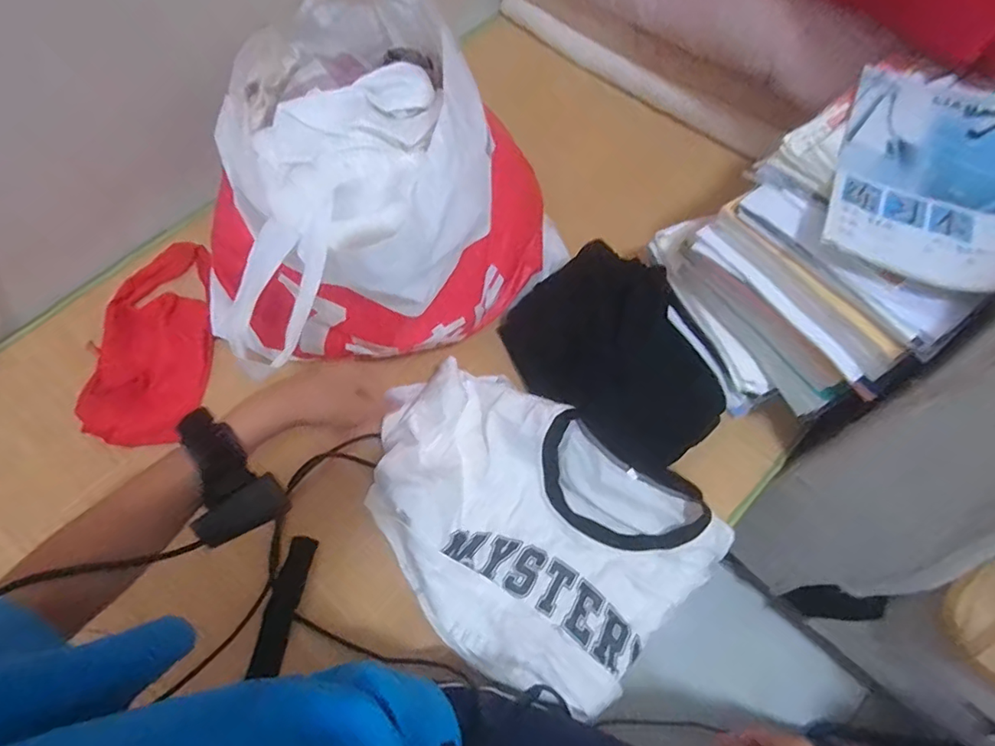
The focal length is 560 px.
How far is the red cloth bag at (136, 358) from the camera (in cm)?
68.7
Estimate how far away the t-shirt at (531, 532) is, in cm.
58.4
